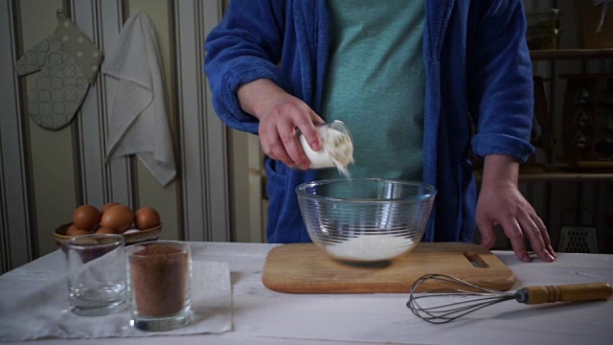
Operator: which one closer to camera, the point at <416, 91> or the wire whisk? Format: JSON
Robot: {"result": "wire whisk"}
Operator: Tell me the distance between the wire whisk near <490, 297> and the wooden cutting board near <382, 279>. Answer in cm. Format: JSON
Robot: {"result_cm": 13.7}
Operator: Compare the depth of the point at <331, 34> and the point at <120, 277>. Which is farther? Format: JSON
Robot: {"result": "point at <331, 34>"}
